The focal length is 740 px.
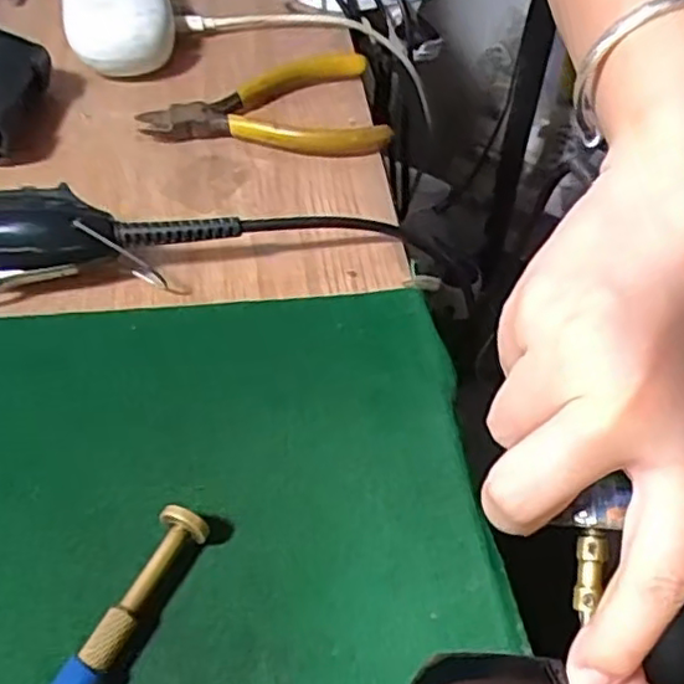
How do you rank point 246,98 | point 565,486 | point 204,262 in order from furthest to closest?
point 246,98 > point 204,262 > point 565,486

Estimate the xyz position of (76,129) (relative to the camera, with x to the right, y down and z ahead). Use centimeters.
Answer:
(-13.2, -10.5, 38.6)

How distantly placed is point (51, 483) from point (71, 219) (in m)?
0.104

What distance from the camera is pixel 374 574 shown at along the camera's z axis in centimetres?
23.1

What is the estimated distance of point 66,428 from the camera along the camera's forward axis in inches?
10.50

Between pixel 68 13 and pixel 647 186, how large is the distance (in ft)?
1.098

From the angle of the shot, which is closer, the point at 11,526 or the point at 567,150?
the point at 11,526

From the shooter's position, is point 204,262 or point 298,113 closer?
point 204,262

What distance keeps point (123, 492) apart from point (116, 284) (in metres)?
0.099

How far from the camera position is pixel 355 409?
0.272 meters

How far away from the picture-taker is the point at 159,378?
28.2 centimetres

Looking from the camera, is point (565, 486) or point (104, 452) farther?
point (104, 452)

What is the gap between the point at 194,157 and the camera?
0.370 m

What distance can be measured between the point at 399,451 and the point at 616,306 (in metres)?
0.106

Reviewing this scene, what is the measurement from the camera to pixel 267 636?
219 millimetres

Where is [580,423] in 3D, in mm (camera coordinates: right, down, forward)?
(57, 20, 174)

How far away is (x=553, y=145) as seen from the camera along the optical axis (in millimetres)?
1343

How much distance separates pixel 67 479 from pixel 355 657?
11.4 cm

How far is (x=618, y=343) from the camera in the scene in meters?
0.172

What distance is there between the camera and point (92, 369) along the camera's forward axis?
28.4cm

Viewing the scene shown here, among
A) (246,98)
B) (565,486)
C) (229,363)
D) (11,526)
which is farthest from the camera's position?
(246,98)

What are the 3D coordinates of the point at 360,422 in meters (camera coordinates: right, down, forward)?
(0.007, 0.030, 0.268)

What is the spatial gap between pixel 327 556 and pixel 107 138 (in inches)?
9.92
